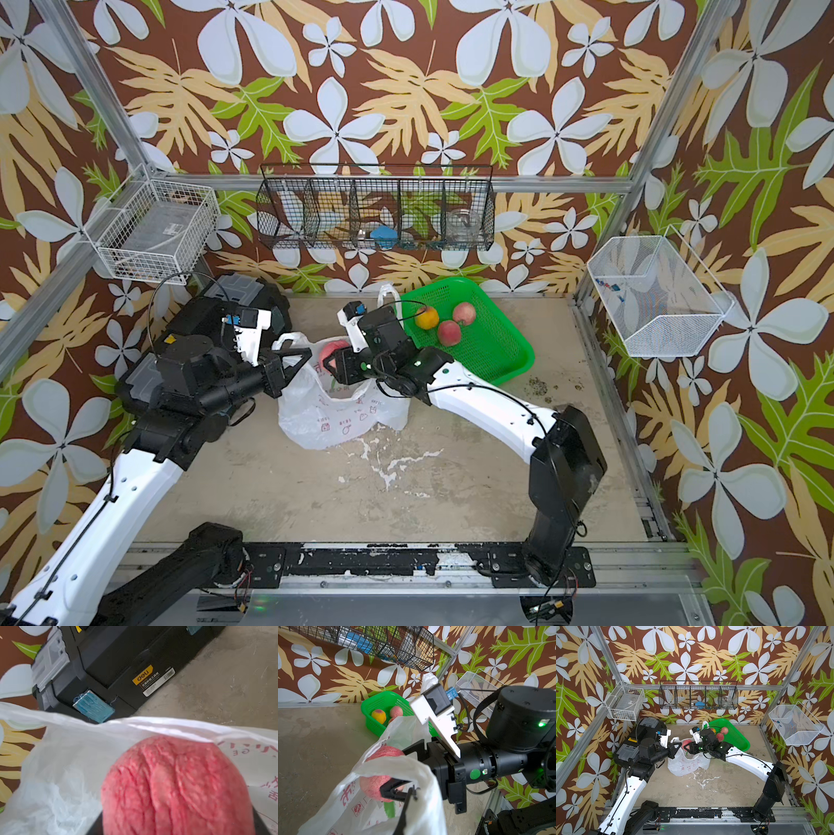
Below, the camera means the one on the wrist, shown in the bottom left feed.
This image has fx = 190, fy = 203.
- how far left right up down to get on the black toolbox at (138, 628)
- 3.8 centimeters to the left, then 5.8 centimeters up.
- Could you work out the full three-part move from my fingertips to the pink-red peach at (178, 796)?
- 0.7 centimeters to the right, then 3.0 centimeters up, then 1.4 centimeters back.
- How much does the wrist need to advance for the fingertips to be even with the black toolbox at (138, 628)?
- 28.4 centimeters.
